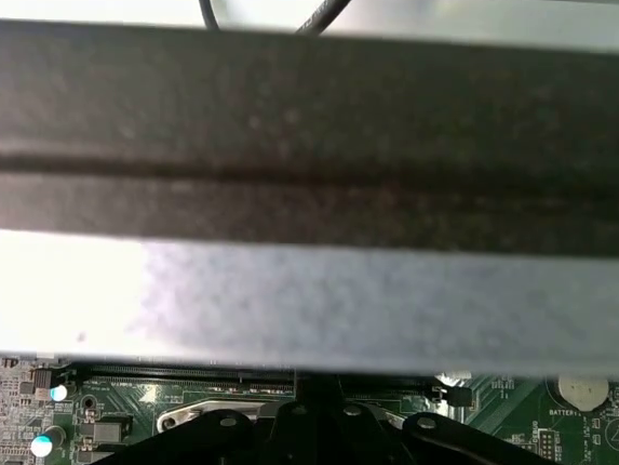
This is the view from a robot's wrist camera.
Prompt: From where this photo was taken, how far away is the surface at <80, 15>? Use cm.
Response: about 20.4cm

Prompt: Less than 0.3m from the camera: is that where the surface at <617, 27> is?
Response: yep

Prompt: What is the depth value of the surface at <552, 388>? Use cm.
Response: about 17.4cm

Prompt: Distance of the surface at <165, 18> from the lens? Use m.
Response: about 0.207m

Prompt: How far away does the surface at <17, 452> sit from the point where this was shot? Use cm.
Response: about 16.1cm

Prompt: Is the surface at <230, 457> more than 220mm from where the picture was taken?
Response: nope

